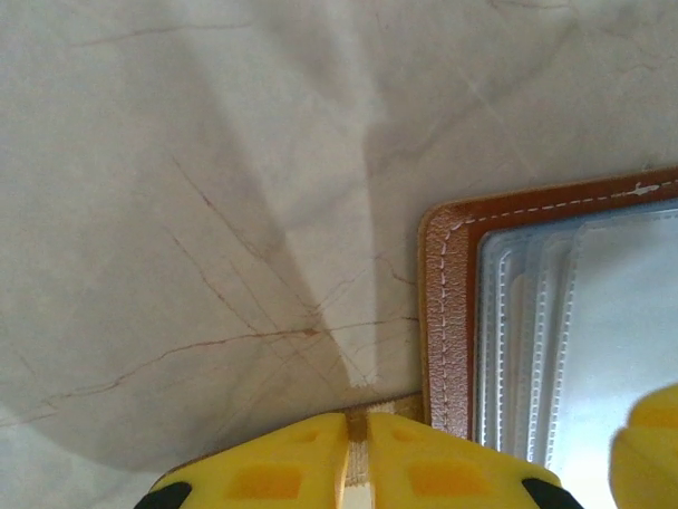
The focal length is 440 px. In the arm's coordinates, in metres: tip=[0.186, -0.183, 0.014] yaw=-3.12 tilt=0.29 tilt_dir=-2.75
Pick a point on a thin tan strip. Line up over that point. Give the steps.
Thin tan strip: at (357, 429)
Spot straight below the gripper: (353, 433)
Gap right in the picture ≈ 0.000 m
Gap up in the picture ≈ 0.001 m
Picture right, in the arm's axes = (cos(yaw), sin(yaw)) = (cos(-3.12), sin(-3.12)) = (-1.000, -0.022)
Picture up, in the arm's axes = (-sin(yaw), cos(yaw)) = (0.022, -1.000)
Move = gap right * picture right + gap up * picture up = 0.000 * (-1.000, -0.022) + 0.001 * (0.022, -1.000) = (0.000, -0.001) m
Goal = tip + move = (0.186, -0.183) + (0.000, -0.001) = (0.186, -0.184) m
Distance to move = sqrt(0.000^2 + (-0.001)^2) = 0.001 m
Already lined up (within 0.02 m)? 0.001 < 0.02, so yes
